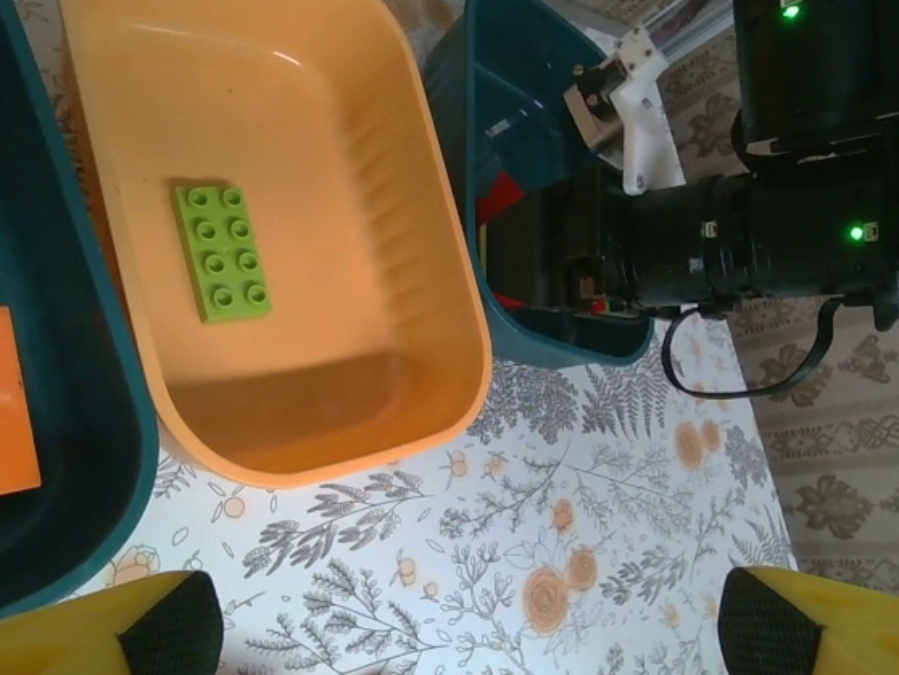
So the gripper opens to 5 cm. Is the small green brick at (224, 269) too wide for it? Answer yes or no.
No
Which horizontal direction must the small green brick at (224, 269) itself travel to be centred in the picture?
right
